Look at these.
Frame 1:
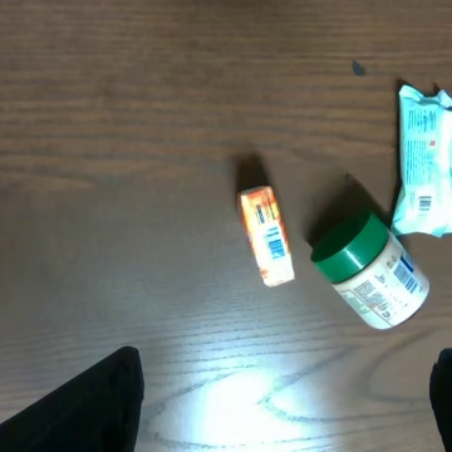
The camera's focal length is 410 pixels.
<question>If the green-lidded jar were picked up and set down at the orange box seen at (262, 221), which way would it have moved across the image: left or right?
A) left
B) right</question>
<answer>A</answer>
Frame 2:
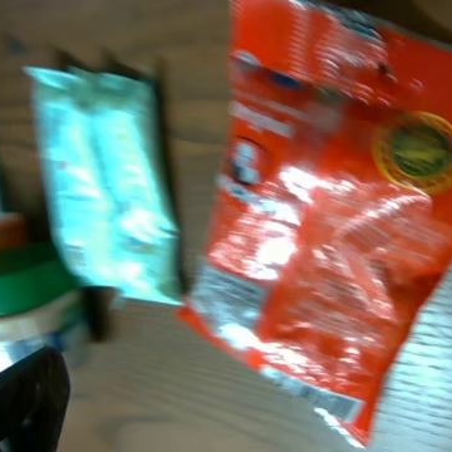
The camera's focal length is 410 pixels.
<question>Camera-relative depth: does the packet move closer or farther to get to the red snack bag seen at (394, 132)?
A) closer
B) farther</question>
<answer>A</answer>
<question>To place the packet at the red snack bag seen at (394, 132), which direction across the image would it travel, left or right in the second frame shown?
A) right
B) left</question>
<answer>A</answer>
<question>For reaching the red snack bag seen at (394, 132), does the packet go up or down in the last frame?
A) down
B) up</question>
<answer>B</answer>
